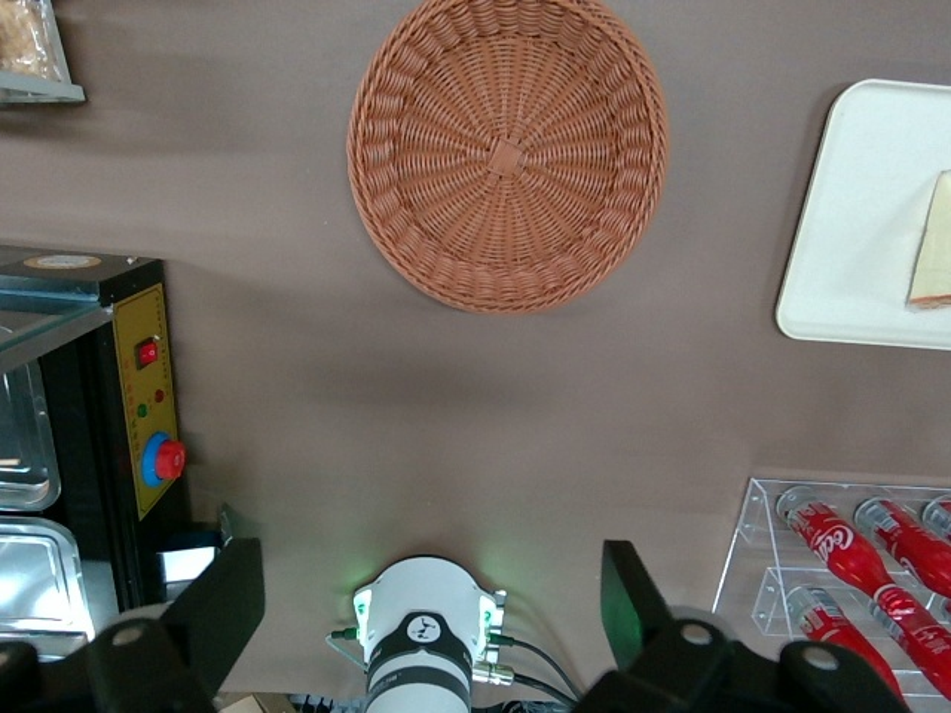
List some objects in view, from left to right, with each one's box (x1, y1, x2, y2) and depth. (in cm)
1. silver metal tray: [0, 517, 94, 660]; 60.6 cm
2. silver metal tray: [0, 362, 61, 511]; 55.5 cm
3. round wicker basket: [348, 0, 667, 313]; 56.7 cm
4. clear acrylic bottle rack: [713, 478, 951, 713]; 76.6 cm
5. white rectangular tray: [776, 80, 951, 349]; 58.4 cm
6. red soda bottle: [777, 486, 895, 599]; 62.1 cm
7. red soda bottle: [786, 587, 902, 698]; 66.5 cm
8. red soda bottle: [854, 498, 951, 597]; 69.6 cm

